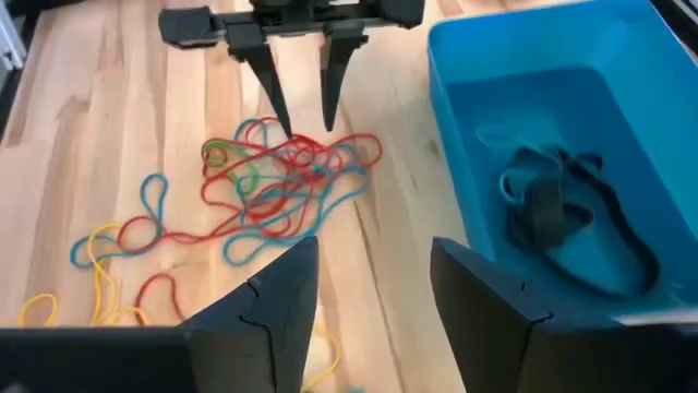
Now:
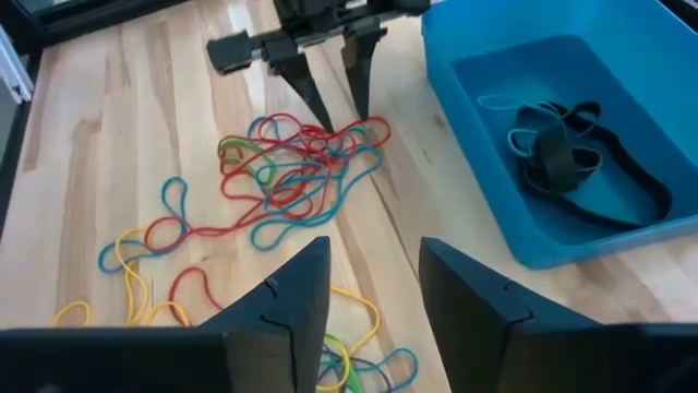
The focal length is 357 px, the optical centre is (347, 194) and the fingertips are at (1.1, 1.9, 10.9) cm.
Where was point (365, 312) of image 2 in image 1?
[327, 347]
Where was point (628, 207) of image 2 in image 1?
[615, 274]
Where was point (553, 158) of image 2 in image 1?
[542, 209]
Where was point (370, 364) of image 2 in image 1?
out of view
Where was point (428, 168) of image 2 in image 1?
[414, 198]
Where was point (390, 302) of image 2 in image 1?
[353, 340]
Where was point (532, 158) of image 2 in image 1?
[522, 206]
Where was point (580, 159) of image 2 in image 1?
[570, 215]
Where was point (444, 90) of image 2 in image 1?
[443, 113]
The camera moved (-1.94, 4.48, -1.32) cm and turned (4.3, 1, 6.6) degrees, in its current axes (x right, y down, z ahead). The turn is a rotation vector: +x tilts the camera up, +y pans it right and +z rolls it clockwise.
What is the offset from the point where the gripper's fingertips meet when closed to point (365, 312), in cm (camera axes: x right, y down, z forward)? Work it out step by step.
Match in image 1: (327, 347)
Lens distortion: small
With the camera's turn undone = (327, 347) rotated by (-4.3, -1, -6.6) degrees = (340, 382)
Shift in y = 382 - 312 = 70 px
Pixels from centre = 382 - 194 = 188 px
Depth = (focal length * move down - pixels from centre * move ahead) / shift = (357 * 4.48 - 188 * (-1.32)) / 70 = (1599.36 - (-248.16)) / 70 = 1847.52 / 70 = 26.4 cm
Right of the camera = (x - centre x) * depth / focal length = (365 - 347) * 26.4 / 357 = 1.3 cm
Down from the camera = (y - centre y) * depth / focal length = (312 - 194) * 26.4 / 357 = 8.7 cm
From the fingertips = (right, down, depth) - fingertips = (1.3, 8.7, 26.4) - (1.1, 1.9, 10.9) = (0.2, 6.8, 15.5) cm
Between the fingers? no
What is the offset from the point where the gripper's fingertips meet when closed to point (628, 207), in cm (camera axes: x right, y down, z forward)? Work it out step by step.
Match in image 1: (615, 274)
Lens distortion: small
With the camera's turn undone = (615, 274) rotated by (-4.3, -1, -6.6) degrees = (619, 270)
Shift in y = 270 - 207 = 63 px
Pixels from centre = 270 - 194 = 76 px
Depth = (focal length * move down - pixels from centre * move ahead) / shift = (357 * 4.48 - 76 * (-1.32)) / 63 = (1599.36 - (-100.32)) / 63 = 1699.68 / 63 = 27.0 cm
Right of the camera ≈ 21.6 cm
Down from the camera ≈ 1.0 cm
From the fingertips = (right, down, depth) - fingertips = (21.6, 1.0, 27.0) - (1.1, 1.9, 10.9) = (20.5, -0.9, 16.1) cm
Between the fingers? no
